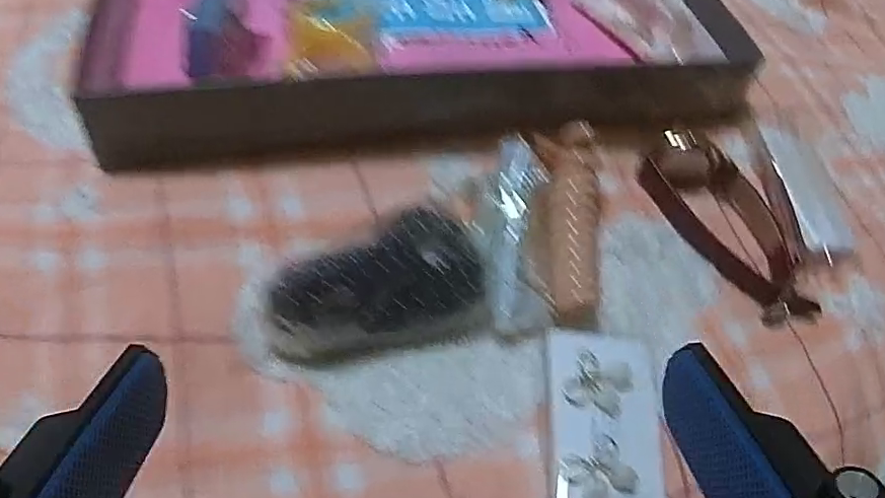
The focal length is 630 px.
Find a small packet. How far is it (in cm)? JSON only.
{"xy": [402, 287], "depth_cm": 19.2}
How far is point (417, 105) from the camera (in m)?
0.236
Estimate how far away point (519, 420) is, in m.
0.188
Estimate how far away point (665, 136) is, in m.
0.252
